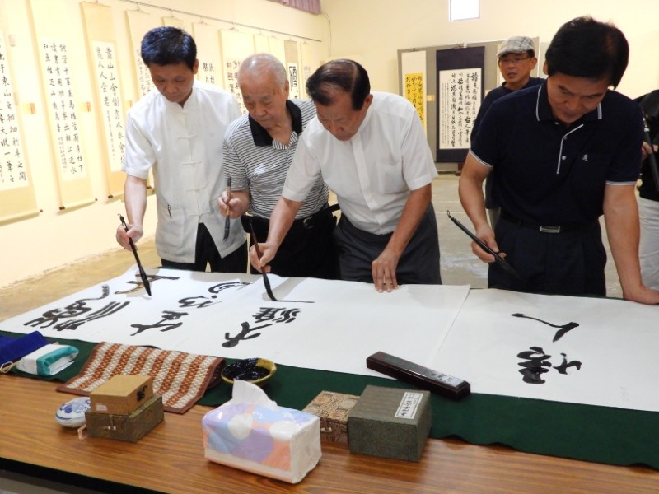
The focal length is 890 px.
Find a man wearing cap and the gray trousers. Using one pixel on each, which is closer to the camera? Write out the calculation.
Man wearing cap: pixel (513, 81), depth ≈ 426.3 cm
Gray trousers: pixel (375, 244), depth ≈ 277.9 cm
Comparison: 277.9 < 426.3
Answer: gray trousers
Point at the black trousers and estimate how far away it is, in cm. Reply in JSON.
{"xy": [550, 259], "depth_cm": 250.3}
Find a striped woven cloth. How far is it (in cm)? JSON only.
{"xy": [154, 364], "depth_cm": 208.3}
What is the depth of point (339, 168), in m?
2.691
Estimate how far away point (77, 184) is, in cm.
540.7
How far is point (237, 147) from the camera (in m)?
2.916
